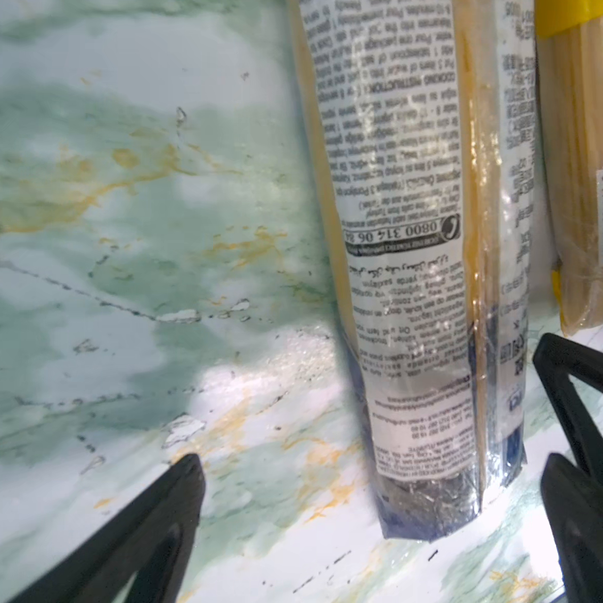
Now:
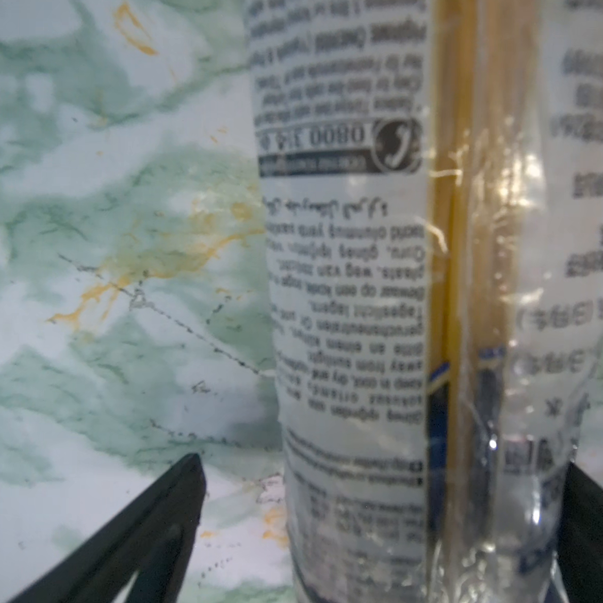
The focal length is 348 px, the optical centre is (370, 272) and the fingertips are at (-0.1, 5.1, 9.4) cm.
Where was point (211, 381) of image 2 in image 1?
[98, 338]
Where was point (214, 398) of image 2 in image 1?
[103, 355]
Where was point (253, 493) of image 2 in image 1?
[158, 440]
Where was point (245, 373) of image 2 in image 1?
[140, 322]
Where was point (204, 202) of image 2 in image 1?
[77, 147]
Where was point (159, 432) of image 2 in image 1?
[30, 409]
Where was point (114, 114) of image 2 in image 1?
out of view
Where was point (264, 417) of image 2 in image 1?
[166, 362]
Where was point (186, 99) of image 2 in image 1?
[46, 33]
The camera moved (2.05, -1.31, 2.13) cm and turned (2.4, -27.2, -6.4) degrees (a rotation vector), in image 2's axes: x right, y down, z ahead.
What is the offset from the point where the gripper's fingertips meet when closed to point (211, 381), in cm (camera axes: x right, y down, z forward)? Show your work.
In image 1: (98, 338)
Lens distortion: small
Corrected for the turn = (98, 338) rotated by (-2.4, 27.2, 6.4) degrees = (298, 322)
Parallax in x = 298 - 211 = 87 px
Pixels from centre = 298 - 370 = -72 px
Depth = (focal length * move right - pixels from centre * move ahead) / parallax = (348 * 2.05 - (-72) * 2.13) / 87 = (713.4 - (-153.36)) / 87 = 866.76 / 87 = 10.0 cm
Right of the camera ~ -4.6 cm
Down from the camera ~ 2.9 cm
Offset = (right, down, depth) - fingertips = (-4.6, 2.9, 10.0) - (-0.1, 5.1, 9.4) = (-4.5, -2.2, 0.6) cm
Between the fingers? no
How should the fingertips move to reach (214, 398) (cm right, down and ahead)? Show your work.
In image 1: (103, 355)
Lens distortion: small
Corrected for the turn = (103, 355) rotated by (-2.4, 27.2, 6.4) degrees = (299, 336)
Parallax in x = 299 - 214 = 85 px
Pixels from centre = 299 - 370 = -71 px
Depth = (focal length * move right - pixels from centre * move ahead) / parallax = (348 * 2.05 - (-71) * 2.13) / 85 = (713.4 - (-151.23)) / 85 = 864.63 / 85 = 10.2 cm
Right of the camera ~ -4.6 cm
Down from the camera ~ 3.5 cm
Offset = (right, down, depth) - fingertips = (-4.6, 3.5, 10.2) - (-0.1, 5.1, 9.4) = (-4.5, -1.6, 0.8) cm
Between the fingers? maybe
